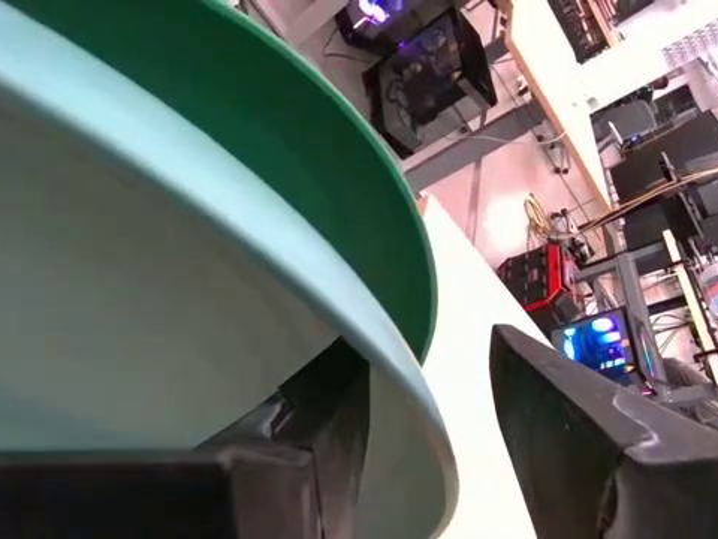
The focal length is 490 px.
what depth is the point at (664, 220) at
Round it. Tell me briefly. Estimated at 3.40 m.
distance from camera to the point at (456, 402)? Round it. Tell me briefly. Roughly 0.59 m from the viewpoint.
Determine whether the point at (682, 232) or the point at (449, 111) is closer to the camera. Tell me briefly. The point at (449, 111) is closer to the camera.
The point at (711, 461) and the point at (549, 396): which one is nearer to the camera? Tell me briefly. The closer one is the point at (711, 461).
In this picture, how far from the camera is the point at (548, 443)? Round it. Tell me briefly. Around 0.08 m.
